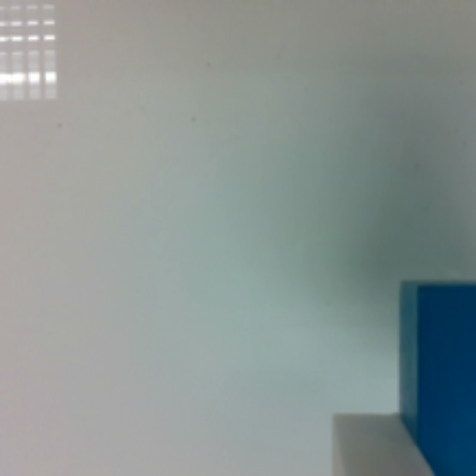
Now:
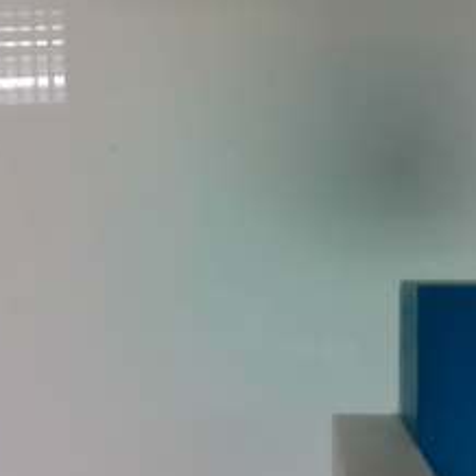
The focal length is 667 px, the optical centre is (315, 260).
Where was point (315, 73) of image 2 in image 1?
[297, 38]
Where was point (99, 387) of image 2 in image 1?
[43, 405]
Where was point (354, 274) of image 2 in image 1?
[342, 273]
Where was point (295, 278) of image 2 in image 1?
[274, 278]
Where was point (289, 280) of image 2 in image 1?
[266, 280]
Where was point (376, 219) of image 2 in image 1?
[368, 209]
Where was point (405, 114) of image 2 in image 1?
[402, 87]
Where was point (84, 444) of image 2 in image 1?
[25, 471]
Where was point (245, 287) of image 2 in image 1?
[215, 288]
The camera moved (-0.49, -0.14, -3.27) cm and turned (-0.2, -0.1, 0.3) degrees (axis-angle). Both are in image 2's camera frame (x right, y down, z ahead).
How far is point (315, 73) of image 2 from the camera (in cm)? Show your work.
Same point in image 1: (297, 38)
Lens distortion: small
Corrected for the turn = (297, 38) rotated by (0.2, 0.1, -0.3) degrees = (297, 36)
Parallax in y = 36 − 73 = -37 px
Pixels from centre = 36 − 260 = -224 px
Depth = (focal length × move down − pixels from centre × move ahead) / parallax = (667 × (-0.14) − (-224) × (-3.27)) / (-37) = (-93.38 − 732.48) / (-37) = -825.86 / (-37) = 22.3 cm
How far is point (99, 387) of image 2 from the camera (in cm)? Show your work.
Same point in image 1: (43, 405)
Lens distortion: small
Corrected for the turn = (43, 405) rotated by (0.2, 0.1, -0.3) degrees = (45, 404)
Parallax in x = 45 − 99 = -54 px
Pixels from centre = 45 − 315 = -270 px
Depth = (focal length × move right − pixels from centre × move ahead) / parallax = (667 × (-0.49) − (-270) × (-3.27)) / (-54) = (-326.83 − 882.9) / (-54) = -1209.73 / (-54) = 22.4 cm
